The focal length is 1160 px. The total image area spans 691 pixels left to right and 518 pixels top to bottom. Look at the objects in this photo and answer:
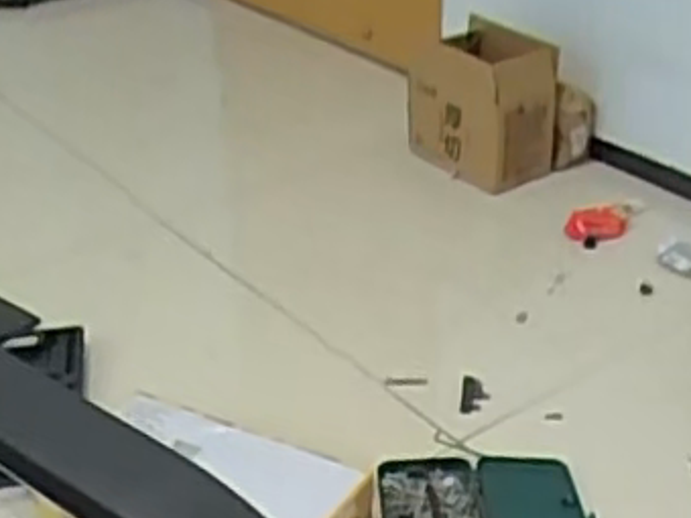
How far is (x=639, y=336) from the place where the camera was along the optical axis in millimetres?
1707

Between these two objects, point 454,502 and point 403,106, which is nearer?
point 454,502

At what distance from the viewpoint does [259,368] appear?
1713 mm

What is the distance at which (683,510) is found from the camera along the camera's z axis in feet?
4.625

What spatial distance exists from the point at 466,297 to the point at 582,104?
0.527 m

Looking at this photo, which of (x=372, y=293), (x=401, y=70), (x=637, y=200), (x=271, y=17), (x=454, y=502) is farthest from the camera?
(x=271, y=17)

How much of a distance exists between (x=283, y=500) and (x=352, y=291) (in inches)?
17.90

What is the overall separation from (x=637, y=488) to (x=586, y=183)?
73.6 cm

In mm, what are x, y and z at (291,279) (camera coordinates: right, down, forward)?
(-82, 31, 1766)

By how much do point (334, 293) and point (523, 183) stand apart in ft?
1.598

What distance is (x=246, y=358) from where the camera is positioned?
67.95 inches

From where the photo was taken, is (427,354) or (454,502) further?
(427,354)

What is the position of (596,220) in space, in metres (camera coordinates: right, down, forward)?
(0.428, -0.066, 1.973)

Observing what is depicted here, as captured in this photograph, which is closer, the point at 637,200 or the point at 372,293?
the point at 372,293

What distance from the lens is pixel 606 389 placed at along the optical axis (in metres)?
1.600

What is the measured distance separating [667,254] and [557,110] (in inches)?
13.59

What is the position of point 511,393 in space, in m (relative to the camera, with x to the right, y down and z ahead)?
(0.225, 0.182, 1.576)

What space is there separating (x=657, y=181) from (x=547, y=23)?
39.6cm

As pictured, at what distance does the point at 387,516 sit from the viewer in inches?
54.70

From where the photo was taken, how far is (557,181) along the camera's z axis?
203.2cm

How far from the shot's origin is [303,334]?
1.711 meters

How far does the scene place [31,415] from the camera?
497 millimetres

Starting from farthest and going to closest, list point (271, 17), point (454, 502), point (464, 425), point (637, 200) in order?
1. point (271, 17)
2. point (637, 200)
3. point (464, 425)
4. point (454, 502)
